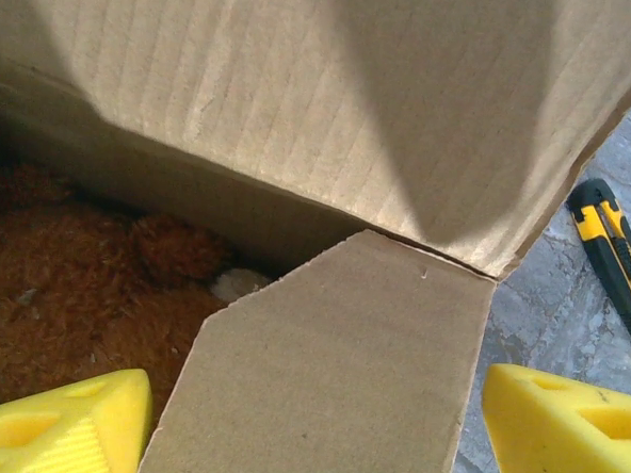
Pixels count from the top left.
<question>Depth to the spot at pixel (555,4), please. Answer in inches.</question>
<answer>roughly 3.2 inches</answer>
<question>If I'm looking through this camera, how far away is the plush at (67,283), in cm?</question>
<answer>roughly 15.6 centimeters</answer>
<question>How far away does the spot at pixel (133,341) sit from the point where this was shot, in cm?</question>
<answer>roughly 15.2 centimeters</answer>
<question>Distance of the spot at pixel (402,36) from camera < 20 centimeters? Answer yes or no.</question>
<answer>yes</answer>
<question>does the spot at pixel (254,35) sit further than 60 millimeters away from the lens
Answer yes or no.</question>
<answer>yes</answer>
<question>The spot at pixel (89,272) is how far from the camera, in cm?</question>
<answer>roughly 16.1 centimeters</answer>
